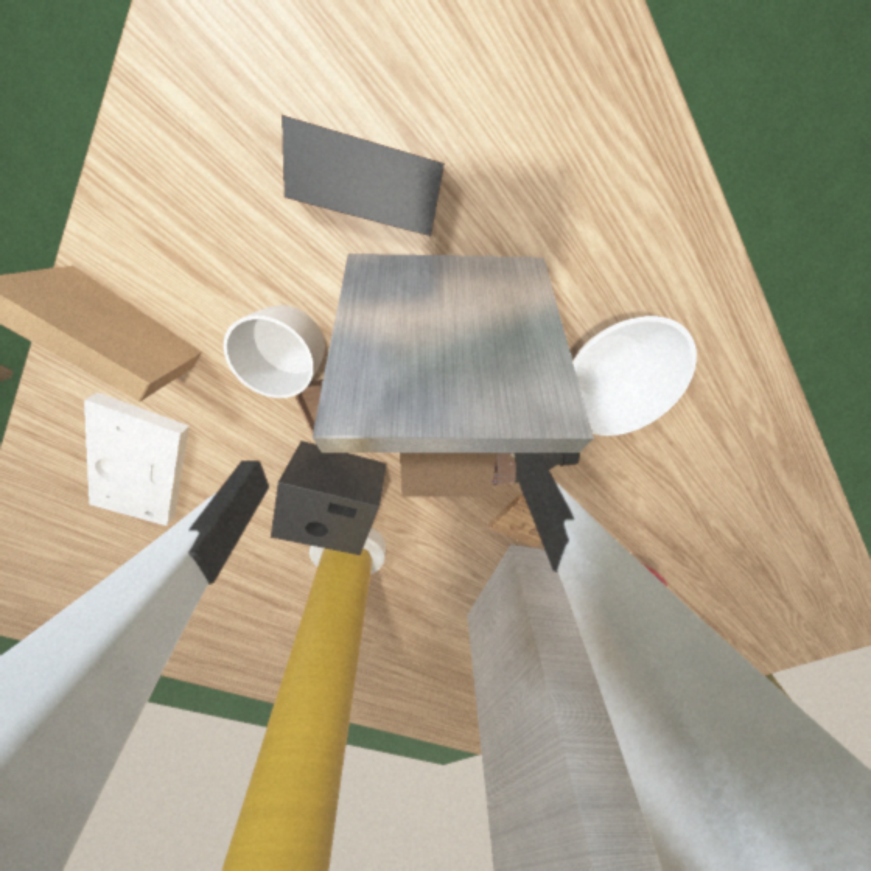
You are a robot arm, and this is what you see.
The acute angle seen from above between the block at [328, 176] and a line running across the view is 13°.
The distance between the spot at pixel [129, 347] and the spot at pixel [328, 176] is 17 centimetres.
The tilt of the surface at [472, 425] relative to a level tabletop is 62°.
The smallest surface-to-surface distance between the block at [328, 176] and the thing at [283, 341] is 7 centimetres.
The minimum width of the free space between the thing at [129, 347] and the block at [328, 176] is 14 centimetres.
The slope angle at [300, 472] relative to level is 90°.
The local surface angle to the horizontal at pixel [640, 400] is 55°.
